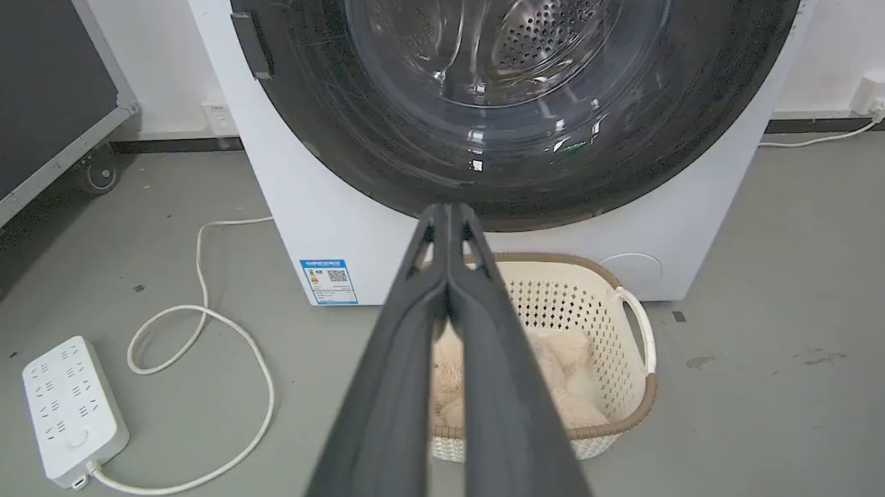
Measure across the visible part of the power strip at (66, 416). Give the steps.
Real span ≈ 11.0 cm
Endpoints: (34, 430), (113, 397)
Apparent span = sqrt((113 - 34)^2 + (430 - 397)^2) = 86 px
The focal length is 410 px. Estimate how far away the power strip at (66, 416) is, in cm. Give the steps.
Distance = focal length * real span / apparent span = 410 * 11.0 / 86 = 52.4 cm
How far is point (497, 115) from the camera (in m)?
0.492
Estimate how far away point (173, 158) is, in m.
1.157
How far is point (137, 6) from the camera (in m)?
0.917
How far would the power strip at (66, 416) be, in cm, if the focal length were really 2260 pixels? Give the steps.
Distance = focal length * real span / apparent span = 2260 * 11.0 / 86 = 289.1 cm
